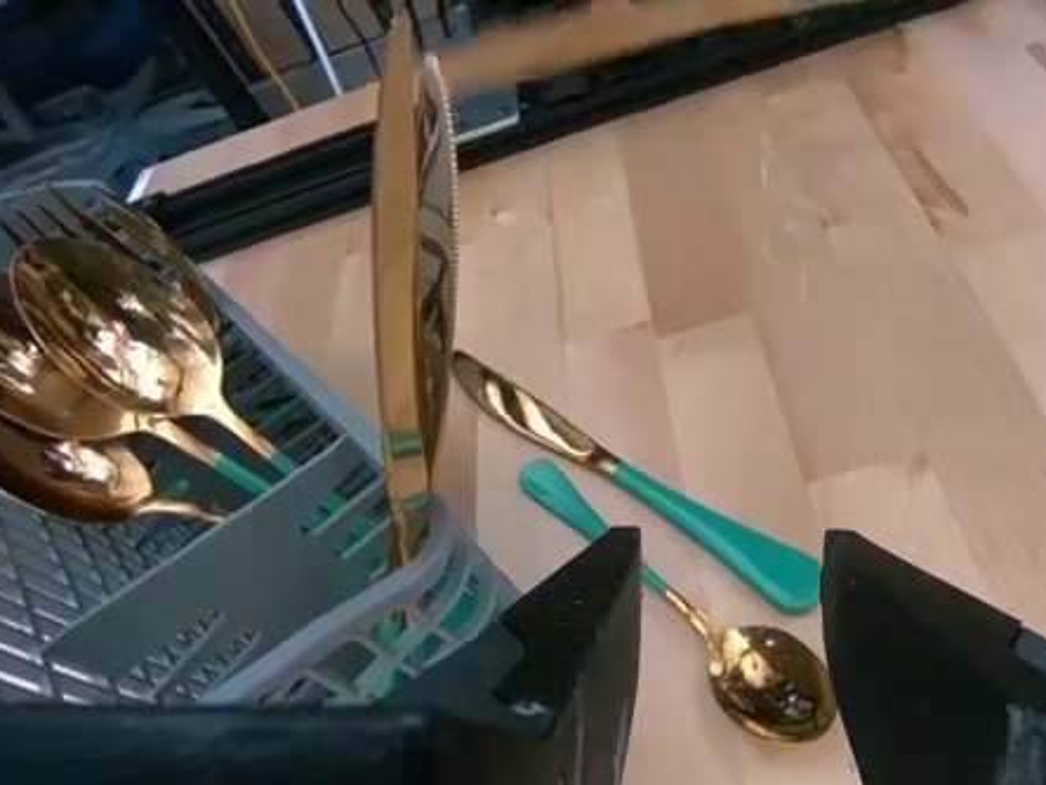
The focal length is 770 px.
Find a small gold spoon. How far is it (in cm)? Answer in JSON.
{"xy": [123, 331], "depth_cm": 30.2}
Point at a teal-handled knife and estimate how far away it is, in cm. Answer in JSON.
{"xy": [778, 569], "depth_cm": 27.9}
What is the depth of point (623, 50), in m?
0.49
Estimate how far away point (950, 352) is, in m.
0.31
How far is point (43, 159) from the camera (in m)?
2.65
